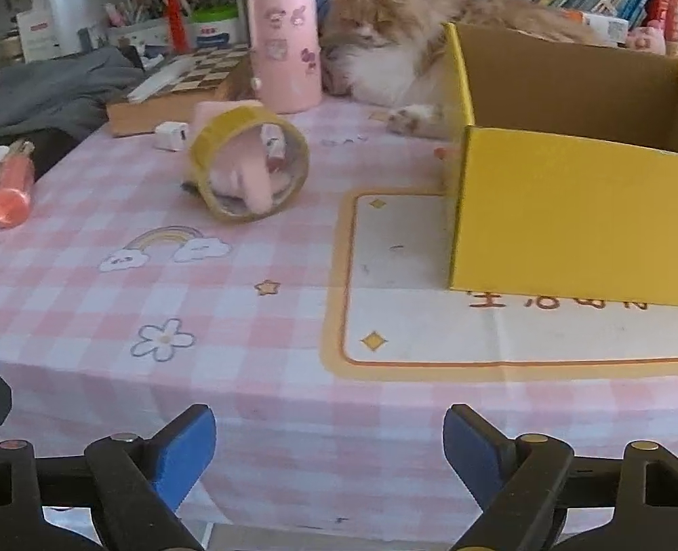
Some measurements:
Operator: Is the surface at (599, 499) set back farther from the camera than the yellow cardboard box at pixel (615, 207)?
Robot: No.
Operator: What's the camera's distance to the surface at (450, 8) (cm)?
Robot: 54.4 centimeters.
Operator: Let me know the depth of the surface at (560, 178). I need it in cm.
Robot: 25.0 centimeters.
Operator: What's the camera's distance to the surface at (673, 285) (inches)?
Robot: 11.2 inches.
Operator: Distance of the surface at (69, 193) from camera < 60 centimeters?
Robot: Yes.
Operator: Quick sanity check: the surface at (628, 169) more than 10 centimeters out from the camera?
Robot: Yes.
